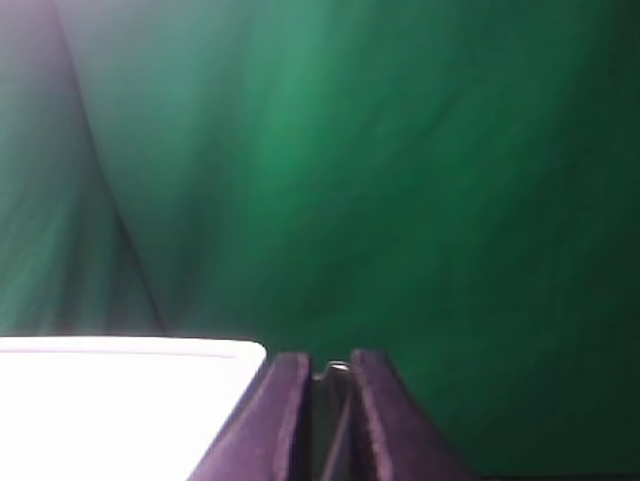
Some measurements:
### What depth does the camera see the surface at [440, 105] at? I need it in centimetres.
52.6 centimeters

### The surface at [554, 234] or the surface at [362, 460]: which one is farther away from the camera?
the surface at [554, 234]

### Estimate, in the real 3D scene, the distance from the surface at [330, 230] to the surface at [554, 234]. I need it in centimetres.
18.4 centimeters

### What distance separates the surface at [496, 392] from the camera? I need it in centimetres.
63.1 centimeters

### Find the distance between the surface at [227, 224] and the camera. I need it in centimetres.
62.4 centimeters

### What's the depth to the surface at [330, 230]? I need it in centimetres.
60.1 centimeters

